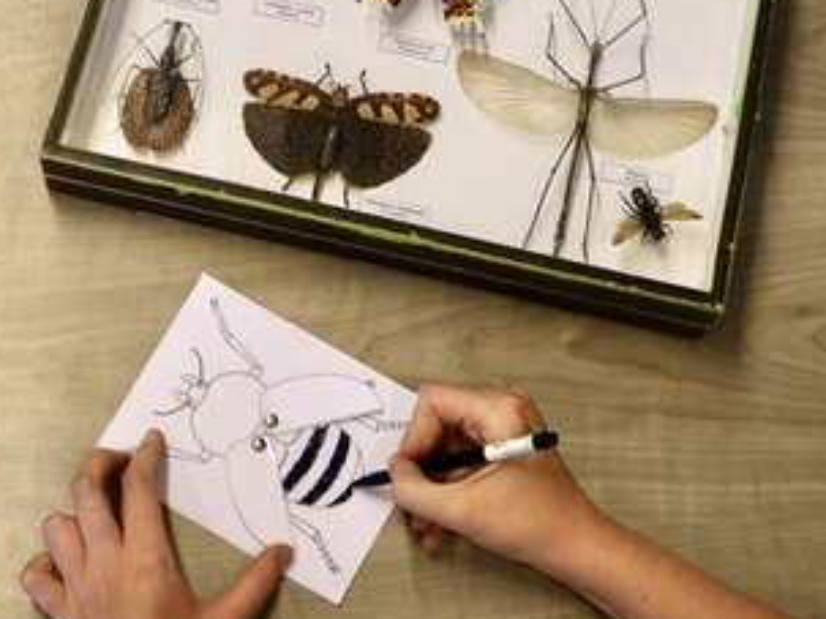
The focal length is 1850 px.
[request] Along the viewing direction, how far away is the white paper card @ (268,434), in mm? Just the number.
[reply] 945
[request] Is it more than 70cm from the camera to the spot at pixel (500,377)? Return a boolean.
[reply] true
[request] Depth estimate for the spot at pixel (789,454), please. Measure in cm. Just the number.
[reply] 95.3
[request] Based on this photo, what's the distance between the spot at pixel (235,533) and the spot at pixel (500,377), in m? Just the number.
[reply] 0.158
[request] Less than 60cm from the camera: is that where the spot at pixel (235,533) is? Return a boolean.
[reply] false
